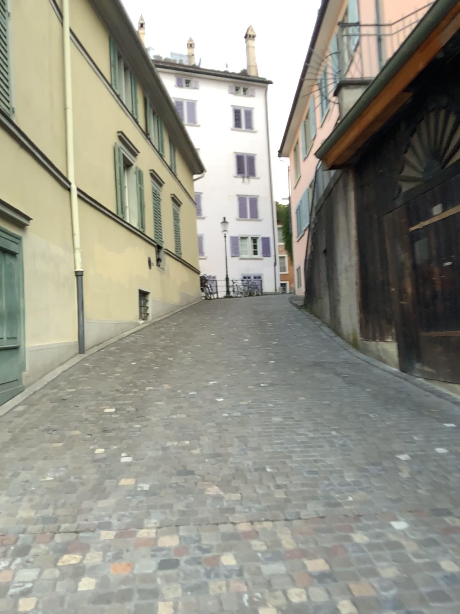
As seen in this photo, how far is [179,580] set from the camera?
7.53ft

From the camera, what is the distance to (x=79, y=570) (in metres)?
2.37

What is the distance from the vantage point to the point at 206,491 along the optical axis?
3188mm

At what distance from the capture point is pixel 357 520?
2789mm

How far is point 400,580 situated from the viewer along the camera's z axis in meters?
2.26

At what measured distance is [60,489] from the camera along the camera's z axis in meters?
3.24

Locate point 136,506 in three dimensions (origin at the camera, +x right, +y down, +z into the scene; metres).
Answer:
(-0.56, 1.18, 3.00)

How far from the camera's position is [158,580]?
7.54 ft

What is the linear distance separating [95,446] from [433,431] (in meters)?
2.79

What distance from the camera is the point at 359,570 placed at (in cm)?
233

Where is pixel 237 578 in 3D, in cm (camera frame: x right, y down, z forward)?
(3, 123, 230)

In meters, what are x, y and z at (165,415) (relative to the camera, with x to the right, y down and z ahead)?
(-0.63, 1.05, 4.88)

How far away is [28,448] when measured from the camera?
398 cm

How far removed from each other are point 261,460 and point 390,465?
91 cm
